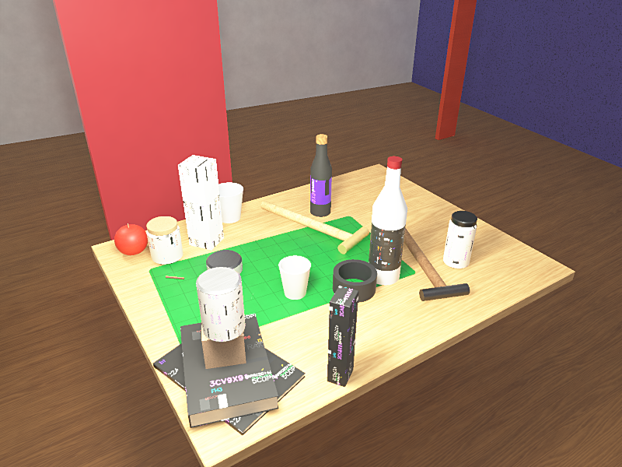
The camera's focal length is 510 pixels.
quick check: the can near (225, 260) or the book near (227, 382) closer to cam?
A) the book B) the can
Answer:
A
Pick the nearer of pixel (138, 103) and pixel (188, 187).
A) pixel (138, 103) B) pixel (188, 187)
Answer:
B
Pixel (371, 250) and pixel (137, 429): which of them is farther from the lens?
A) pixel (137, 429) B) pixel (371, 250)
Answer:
A
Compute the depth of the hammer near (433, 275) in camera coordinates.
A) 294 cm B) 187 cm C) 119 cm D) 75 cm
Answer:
C
